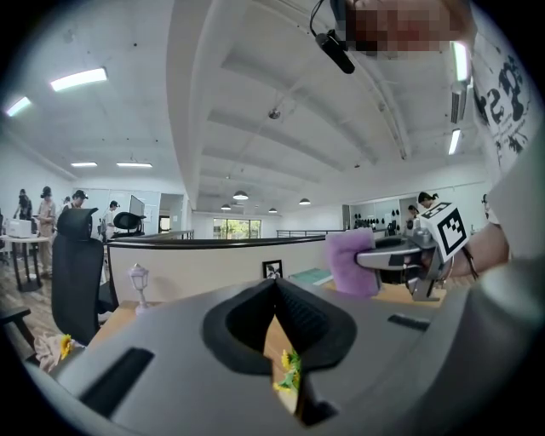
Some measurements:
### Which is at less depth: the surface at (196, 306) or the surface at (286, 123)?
the surface at (196, 306)

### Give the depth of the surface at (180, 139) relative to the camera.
1.24 metres

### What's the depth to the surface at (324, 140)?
2.83 metres

